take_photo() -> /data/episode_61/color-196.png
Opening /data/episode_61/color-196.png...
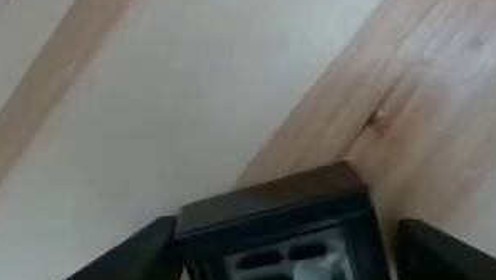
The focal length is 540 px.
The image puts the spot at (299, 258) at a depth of 0.08m.
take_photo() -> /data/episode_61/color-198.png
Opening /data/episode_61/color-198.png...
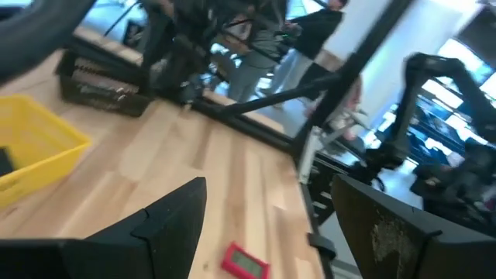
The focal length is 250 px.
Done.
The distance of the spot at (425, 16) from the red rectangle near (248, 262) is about 4.21m.
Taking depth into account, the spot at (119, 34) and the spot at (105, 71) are 2.26m apart.
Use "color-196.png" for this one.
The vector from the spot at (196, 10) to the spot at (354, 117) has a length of 0.03m.
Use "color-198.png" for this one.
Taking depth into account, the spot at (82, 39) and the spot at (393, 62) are 3.96m apart.
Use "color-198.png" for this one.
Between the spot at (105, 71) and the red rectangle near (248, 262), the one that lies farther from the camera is the spot at (105, 71).
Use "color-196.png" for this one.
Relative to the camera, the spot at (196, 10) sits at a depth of 0.09m.
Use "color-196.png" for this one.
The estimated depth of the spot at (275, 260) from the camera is 0.08m.
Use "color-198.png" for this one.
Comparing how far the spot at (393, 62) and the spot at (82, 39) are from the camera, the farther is the spot at (393, 62).
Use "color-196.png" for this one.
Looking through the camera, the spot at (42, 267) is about 0.10m away.
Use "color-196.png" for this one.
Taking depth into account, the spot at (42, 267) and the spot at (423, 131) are 0.07m apart.
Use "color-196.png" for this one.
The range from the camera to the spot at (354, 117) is 0.09m.
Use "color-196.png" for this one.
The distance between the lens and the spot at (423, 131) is 0.09m.
